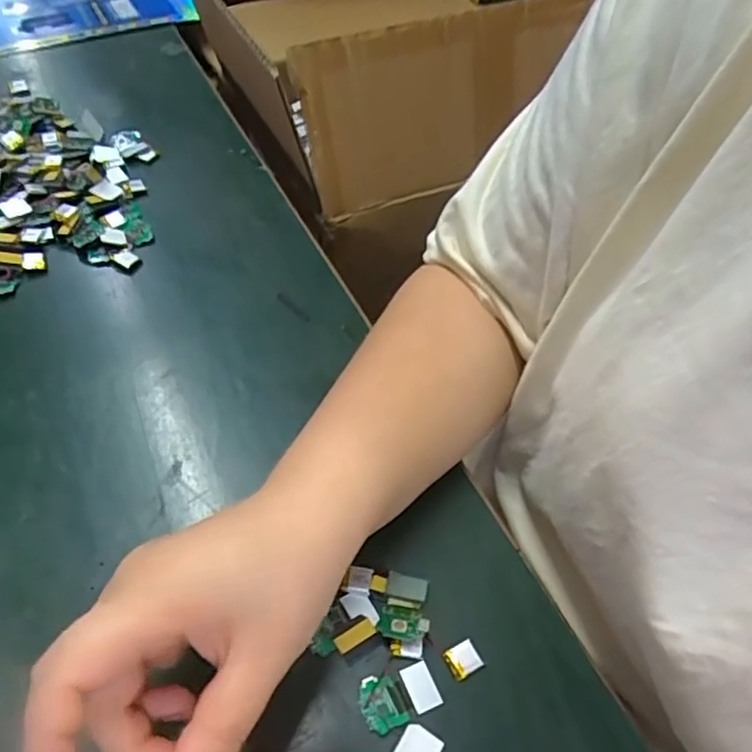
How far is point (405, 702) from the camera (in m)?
0.29
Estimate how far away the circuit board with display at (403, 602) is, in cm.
31.4
